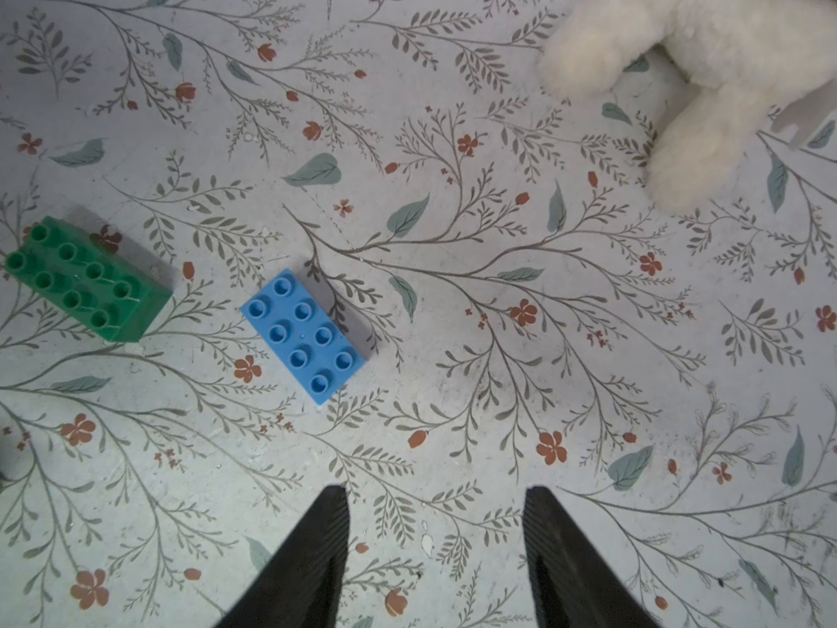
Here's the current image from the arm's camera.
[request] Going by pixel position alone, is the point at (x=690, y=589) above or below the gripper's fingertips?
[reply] Below
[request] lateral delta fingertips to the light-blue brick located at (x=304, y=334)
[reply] Left by 7.0 centimeters
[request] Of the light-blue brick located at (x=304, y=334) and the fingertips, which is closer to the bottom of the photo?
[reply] The fingertips
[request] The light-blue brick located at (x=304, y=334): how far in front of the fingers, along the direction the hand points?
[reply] ~10.2 centimeters
